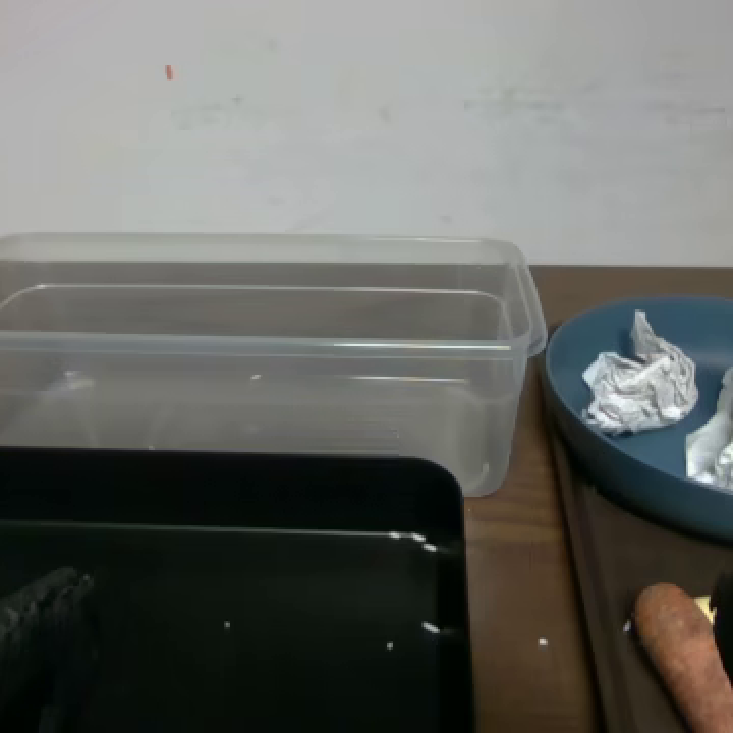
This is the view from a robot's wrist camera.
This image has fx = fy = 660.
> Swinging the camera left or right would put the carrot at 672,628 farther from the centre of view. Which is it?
left
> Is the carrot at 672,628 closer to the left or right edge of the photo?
right
